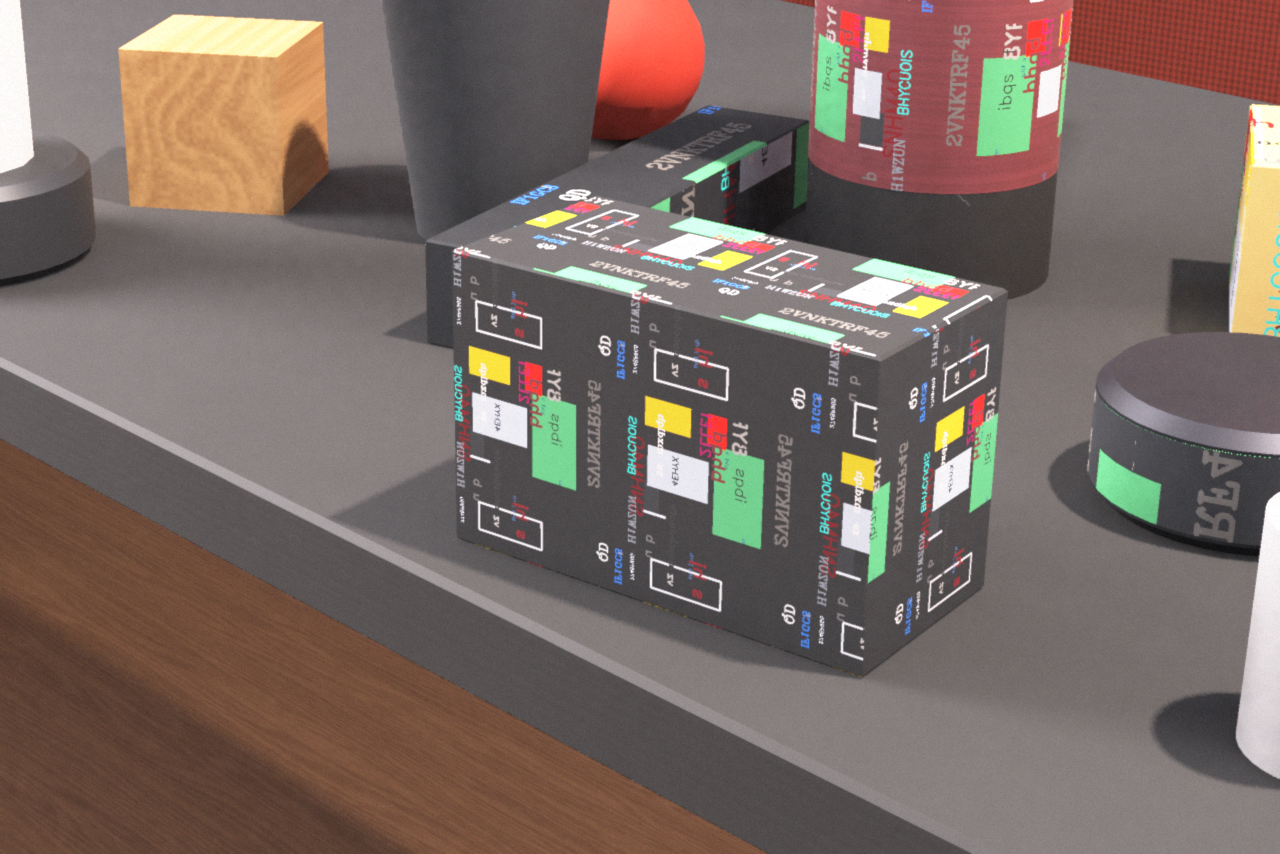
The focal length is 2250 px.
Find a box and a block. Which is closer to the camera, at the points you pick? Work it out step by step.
Box: at (728, 424), depth ~ 52.8 cm
Block: at (225, 114), depth ~ 84.4 cm
Comparison: 52.8 < 84.4
Closer: box
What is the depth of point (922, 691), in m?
0.522
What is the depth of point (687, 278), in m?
0.544
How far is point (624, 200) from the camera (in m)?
0.759
